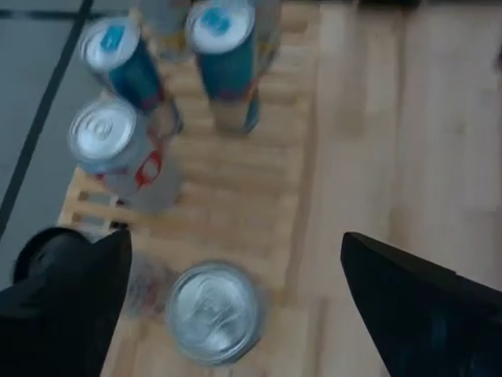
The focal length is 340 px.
[request] Describe the move, relative to the hand, that would put the fingertips at the silver can at column 215, row 312. (in mm)
[reply] left 10, then down 78, then forward 66
